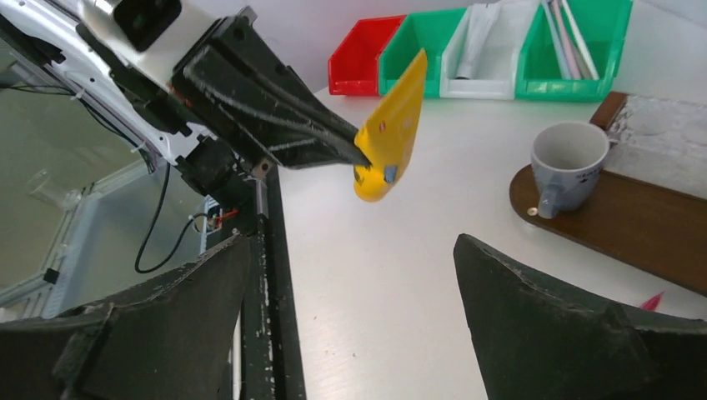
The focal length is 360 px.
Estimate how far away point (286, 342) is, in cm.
47.8
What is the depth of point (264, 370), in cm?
45.9
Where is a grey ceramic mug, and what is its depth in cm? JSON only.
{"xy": [570, 146], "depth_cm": 38.2}
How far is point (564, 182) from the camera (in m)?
0.356
